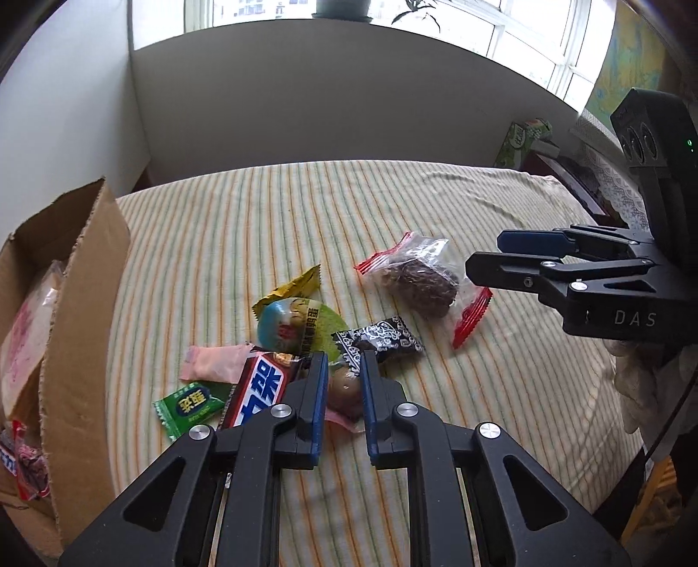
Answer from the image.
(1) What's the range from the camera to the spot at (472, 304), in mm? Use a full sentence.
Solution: Relative to the camera, the spot at (472, 304) sits at a depth of 161 mm.
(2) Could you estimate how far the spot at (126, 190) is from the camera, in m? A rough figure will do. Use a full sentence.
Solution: Relative to the camera, the spot at (126, 190) sits at a depth of 0.41 m.
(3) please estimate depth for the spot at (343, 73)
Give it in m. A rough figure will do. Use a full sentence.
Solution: The spot at (343, 73) sits 0.48 m from the camera.
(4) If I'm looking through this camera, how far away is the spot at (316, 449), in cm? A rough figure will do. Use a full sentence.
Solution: Looking through the camera, the spot at (316, 449) is about 6 cm away.
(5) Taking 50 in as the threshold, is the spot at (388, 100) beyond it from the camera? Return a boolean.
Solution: False
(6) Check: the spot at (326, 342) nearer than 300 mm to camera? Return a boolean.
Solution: True
